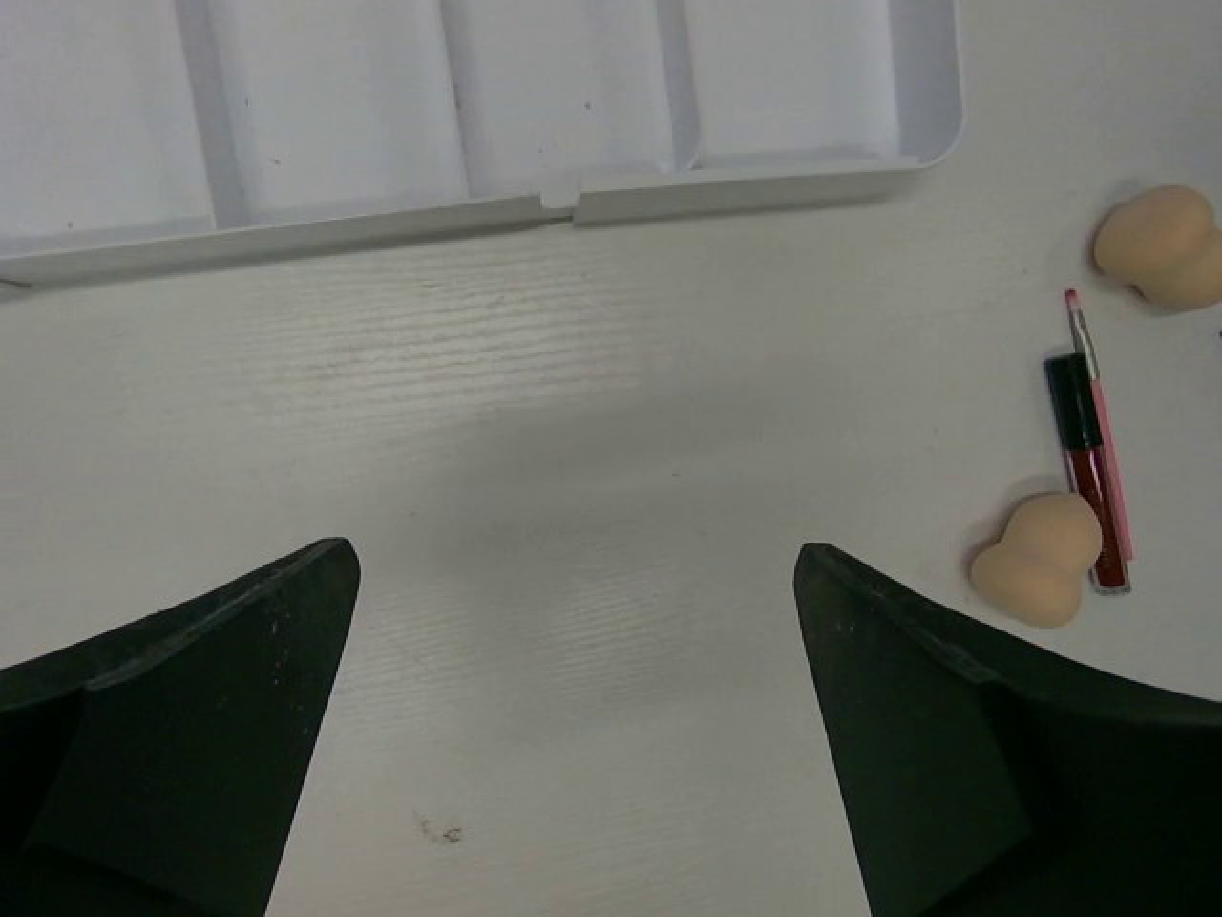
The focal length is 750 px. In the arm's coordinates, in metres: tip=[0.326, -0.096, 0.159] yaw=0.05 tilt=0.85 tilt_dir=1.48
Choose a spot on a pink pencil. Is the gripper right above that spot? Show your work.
Pink pencil: pixel (1104, 432)
Going straight down, the gripper lands at: (535, 501)
Gap right in the picture: about 0.234 m
Gap up in the picture: about 0.026 m
Picture right, in the arm's axes = (cos(yaw), sin(yaw)) = (cos(0.05), sin(0.05)) = (0.999, 0.050)
Picture up, in the arm's axes = (-sin(yaw), cos(yaw)) = (-0.050, 0.999)
Move = gap right * picture right + gap up * picture up = 0.234 * (0.999, 0.050) + 0.026 * (-0.050, 0.999) = (0.232, 0.038) m
Goal = tip + move = (0.326, -0.096) + (0.232, 0.038) = (0.558, -0.058) m
Length of the move = sqrt(0.232^2 + 0.038^2) = 0.235 m
Lined up (within 0.02 m)? 0.235 >= 0.02, so no
